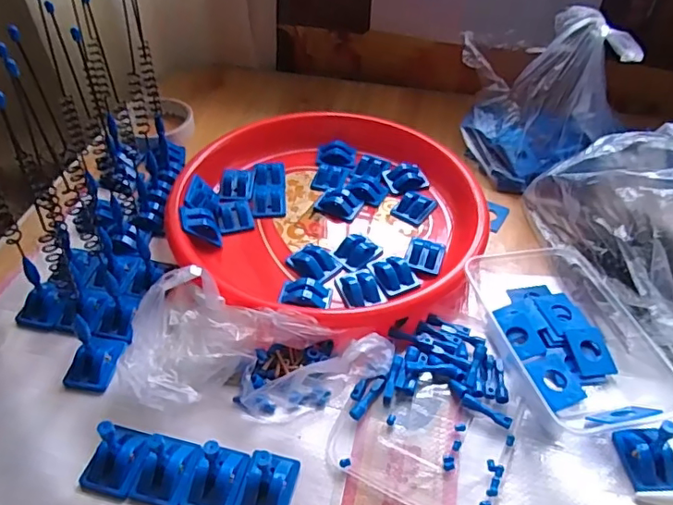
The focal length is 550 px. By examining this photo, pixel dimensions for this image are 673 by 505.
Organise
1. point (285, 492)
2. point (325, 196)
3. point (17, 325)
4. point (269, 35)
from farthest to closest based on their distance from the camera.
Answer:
point (269, 35) > point (325, 196) > point (17, 325) > point (285, 492)

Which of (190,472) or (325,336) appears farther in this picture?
(325,336)

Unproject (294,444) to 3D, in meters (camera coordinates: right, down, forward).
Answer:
(-0.030, 0.137, 0.393)

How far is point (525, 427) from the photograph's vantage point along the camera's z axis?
0.41 m

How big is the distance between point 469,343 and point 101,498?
290mm

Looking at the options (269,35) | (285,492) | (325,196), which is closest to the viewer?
(285,492)

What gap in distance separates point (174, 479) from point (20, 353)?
17.6 centimetres

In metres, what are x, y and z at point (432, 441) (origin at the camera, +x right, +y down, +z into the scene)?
(0.068, 0.135, 0.394)

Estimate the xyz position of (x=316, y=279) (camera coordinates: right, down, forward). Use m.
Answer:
(-0.018, 0.024, 0.492)

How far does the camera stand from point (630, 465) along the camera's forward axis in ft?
1.26

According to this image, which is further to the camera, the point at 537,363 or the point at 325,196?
the point at 325,196

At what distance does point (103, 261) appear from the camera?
0.48 metres

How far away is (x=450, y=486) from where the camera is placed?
37.3 centimetres

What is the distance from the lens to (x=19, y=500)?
0.36 metres

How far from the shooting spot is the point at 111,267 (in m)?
0.48

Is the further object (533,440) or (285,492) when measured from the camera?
(533,440)

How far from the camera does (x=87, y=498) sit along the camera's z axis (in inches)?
14.10

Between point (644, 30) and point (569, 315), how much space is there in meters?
0.44

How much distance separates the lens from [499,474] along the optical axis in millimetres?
372

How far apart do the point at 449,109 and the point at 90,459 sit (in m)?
0.58

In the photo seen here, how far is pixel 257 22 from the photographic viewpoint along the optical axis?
761mm

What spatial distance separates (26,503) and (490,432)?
317 mm

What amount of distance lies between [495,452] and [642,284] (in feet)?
0.62
